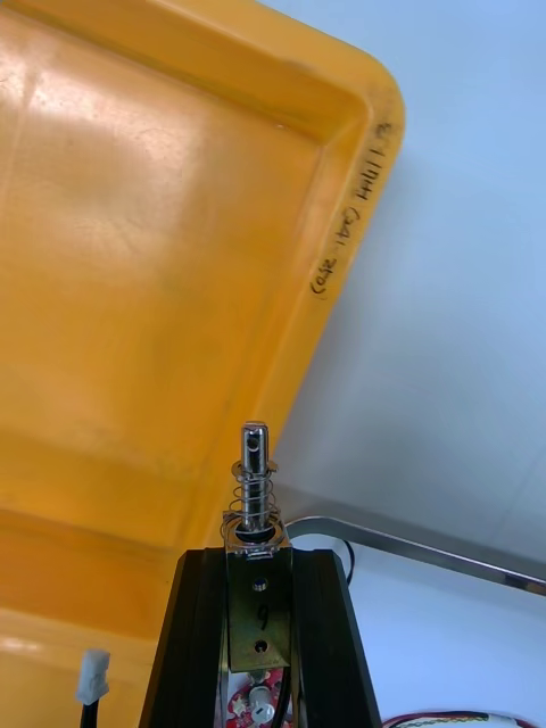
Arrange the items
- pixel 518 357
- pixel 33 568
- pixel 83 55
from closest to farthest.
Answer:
pixel 83 55
pixel 33 568
pixel 518 357

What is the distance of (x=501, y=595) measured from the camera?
32.3cm

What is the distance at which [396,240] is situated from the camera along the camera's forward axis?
258mm

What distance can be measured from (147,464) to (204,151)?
18.5 cm

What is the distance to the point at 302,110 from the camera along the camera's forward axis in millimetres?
215

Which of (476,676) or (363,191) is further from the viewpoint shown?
(476,676)

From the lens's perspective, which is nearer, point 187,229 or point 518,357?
point 187,229

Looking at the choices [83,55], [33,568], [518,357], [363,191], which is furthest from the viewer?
[518,357]

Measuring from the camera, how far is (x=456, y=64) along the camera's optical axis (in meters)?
0.236

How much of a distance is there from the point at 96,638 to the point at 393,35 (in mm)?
350

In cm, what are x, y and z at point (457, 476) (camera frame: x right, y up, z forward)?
(13.1, -8.2, 29.8)

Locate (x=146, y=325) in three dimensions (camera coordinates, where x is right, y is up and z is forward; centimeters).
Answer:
(-6.6, 1.6, 25.6)

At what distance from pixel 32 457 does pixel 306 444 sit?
0.169 meters

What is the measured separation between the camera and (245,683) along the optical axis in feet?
1.058

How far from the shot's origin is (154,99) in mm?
228

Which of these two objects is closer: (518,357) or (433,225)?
(433,225)

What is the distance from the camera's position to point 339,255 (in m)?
0.186

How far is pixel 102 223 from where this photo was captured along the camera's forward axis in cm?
24.1

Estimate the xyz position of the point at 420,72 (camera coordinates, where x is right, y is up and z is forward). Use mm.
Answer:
(85, 150, 236)

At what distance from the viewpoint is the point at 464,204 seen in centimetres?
25.5

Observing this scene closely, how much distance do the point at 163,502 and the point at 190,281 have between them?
5.56 inches

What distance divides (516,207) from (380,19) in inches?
5.00

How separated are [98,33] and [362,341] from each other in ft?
0.696
